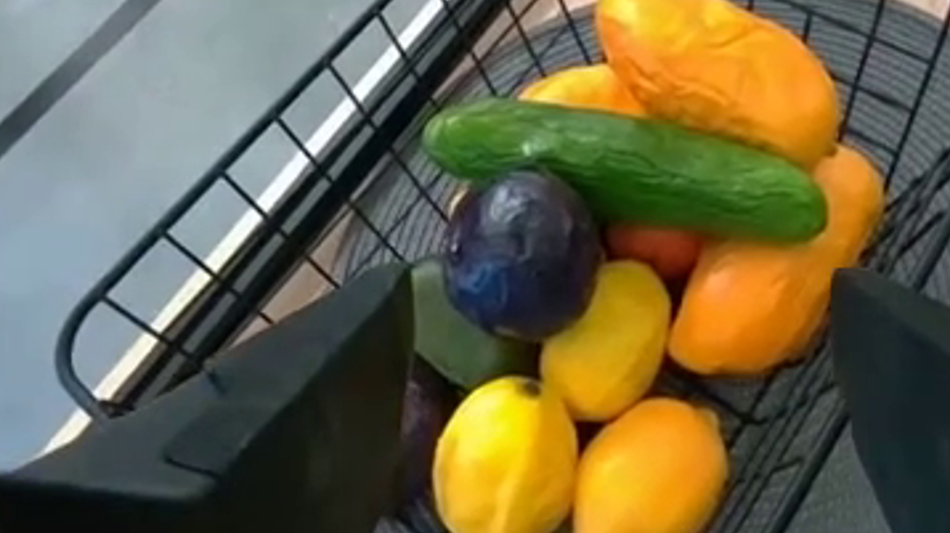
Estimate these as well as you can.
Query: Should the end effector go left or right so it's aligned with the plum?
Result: left
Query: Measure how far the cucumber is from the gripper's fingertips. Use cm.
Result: 22.2
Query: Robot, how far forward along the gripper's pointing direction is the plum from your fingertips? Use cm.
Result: 17.8
